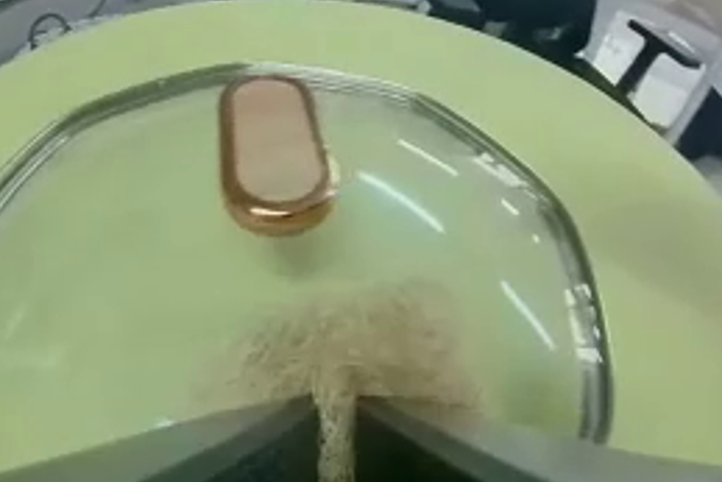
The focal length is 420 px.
**How wide should I open the fingers to get around the handle? In centimeters, please. Leave out the unit.**
3.3

**How far does the camera sit from the handle? In centimeters, please. Leave out the unit.**
13.1

